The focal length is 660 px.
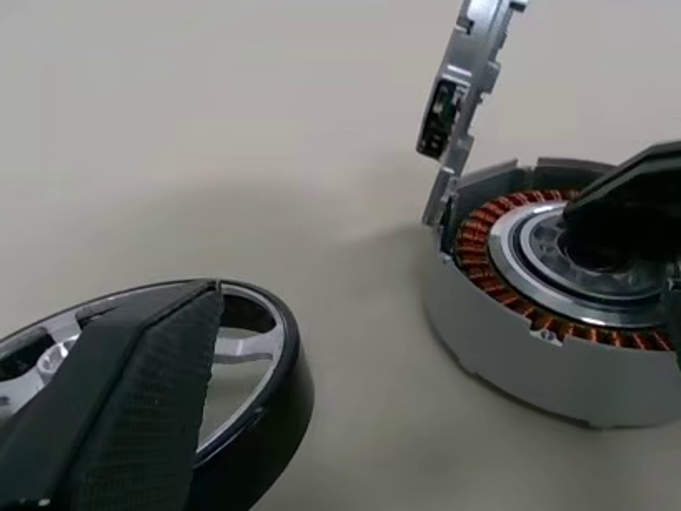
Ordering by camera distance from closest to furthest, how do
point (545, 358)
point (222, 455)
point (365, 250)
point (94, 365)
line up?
point (94, 365), point (222, 455), point (545, 358), point (365, 250)

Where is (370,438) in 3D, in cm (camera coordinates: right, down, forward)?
(0.7, 4.1, 14.5)

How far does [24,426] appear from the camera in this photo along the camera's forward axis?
63 mm

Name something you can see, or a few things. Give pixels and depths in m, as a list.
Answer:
- spoked rotor [267, 426]: 0.112 m
- motor housing [556, 345]: 0.139 m

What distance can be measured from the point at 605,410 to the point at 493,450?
0.027 m

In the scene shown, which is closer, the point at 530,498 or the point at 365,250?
the point at 530,498

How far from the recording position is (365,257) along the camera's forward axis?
0.664 ft

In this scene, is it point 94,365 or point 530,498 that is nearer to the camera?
point 94,365

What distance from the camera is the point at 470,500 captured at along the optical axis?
13.3cm

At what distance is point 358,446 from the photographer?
14.3 centimetres

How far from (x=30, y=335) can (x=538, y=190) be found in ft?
0.476

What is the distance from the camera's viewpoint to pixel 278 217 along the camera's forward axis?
21.6cm

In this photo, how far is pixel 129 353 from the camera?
72 millimetres

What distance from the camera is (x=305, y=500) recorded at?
13.0 cm

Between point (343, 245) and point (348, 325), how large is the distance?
3.7 centimetres

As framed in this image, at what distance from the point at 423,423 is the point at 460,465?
1.4 centimetres

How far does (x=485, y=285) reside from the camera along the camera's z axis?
16.0cm

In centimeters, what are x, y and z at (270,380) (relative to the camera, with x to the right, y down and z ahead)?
(-1.2, 2.2, 11.7)
